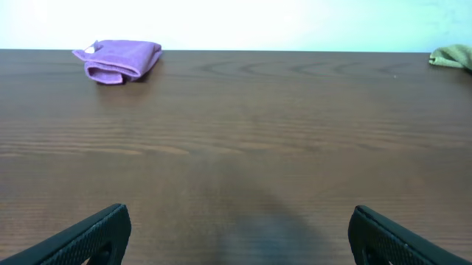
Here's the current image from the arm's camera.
Is the folded purple cloth at (119, 60) leftward or rightward of the gripper?
left

Does the TCP fall short of the folded purple cloth at (119, 60) after 0.5 metres along its heading? Answer yes or no.
no

